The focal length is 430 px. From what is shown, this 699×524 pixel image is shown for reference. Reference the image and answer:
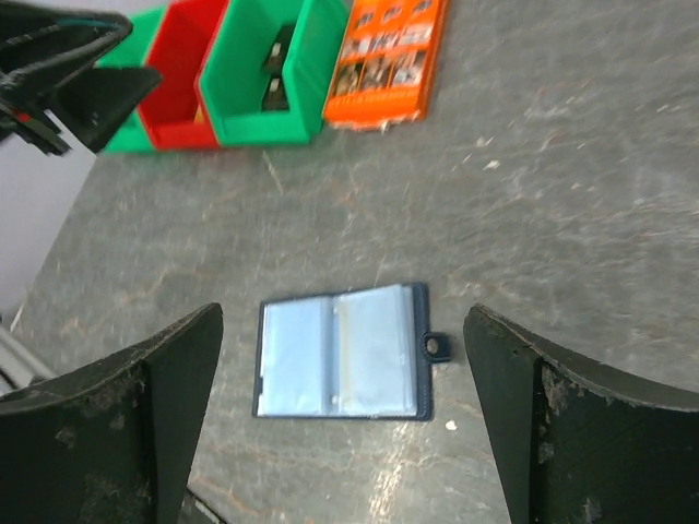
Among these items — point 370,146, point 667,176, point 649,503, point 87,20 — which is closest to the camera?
point 649,503

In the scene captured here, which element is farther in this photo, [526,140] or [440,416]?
[526,140]

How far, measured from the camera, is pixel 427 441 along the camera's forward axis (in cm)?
30.0

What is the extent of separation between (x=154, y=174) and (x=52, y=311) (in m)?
0.236

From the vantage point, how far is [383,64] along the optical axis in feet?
1.315

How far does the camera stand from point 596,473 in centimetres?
7.2

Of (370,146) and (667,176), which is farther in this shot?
(370,146)

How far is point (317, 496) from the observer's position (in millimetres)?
325

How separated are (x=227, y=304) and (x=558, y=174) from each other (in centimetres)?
32.0

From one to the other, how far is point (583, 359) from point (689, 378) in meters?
0.213

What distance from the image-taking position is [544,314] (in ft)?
0.956

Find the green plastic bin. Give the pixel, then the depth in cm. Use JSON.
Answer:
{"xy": [267, 132], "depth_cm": 43.1}

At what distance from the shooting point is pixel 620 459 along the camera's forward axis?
66 millimetres

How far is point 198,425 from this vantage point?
0.411 ft

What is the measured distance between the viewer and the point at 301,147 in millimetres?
453

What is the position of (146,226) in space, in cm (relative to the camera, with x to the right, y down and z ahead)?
(-25.4, -4.7, 53.9)

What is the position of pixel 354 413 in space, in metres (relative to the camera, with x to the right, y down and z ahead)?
(0.005, 0.113, 0.324)

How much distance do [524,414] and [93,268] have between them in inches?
23.73
